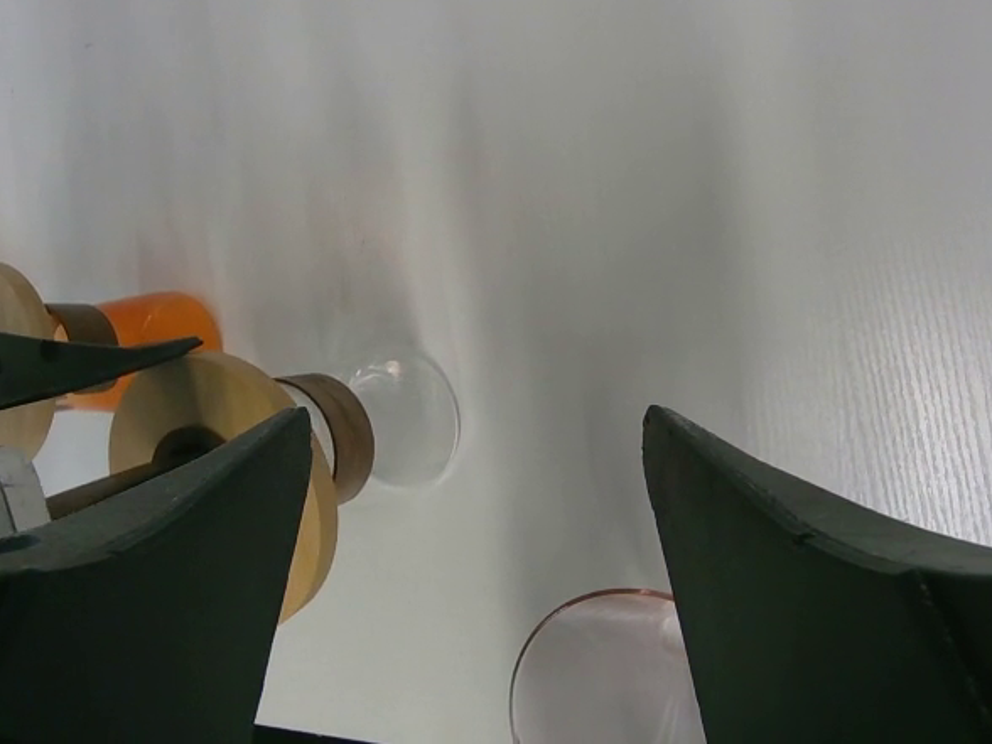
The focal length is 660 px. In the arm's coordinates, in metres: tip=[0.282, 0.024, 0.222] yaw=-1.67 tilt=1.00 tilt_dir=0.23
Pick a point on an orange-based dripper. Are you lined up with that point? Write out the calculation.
Orange-based dripper: pixel (162, 314)
Going straight down, the gripper lands at: (662, 387)
Offset right in the image ≈ -0.317 m
Offset up in the image ≈ 0.045 m
Image right, in the arm's axes = (cos(yaw), sin(yaw)) = (cos(-1.67), sin(-1.67)) = (-0.099, -0.995)
Image up, in the arm's axes = (-sin(yaw), cos(yaw)) = (0.995, -0.099)
Move = offset right × image right + offset up × image up = -0.317 × (-0.099, -0.995) + 0.045 × (0.995, -0.099) = (0.076, 0.311) m
New position = tip + move = (0.282, 0.024) + (0.076, 0.311) = (0.358, 0.335) m
Length of the move = √(0.076² + 0.311²) = 0.320 m
Lined up (within 0.02 m)? 0.320 ≥ 0.02, so no
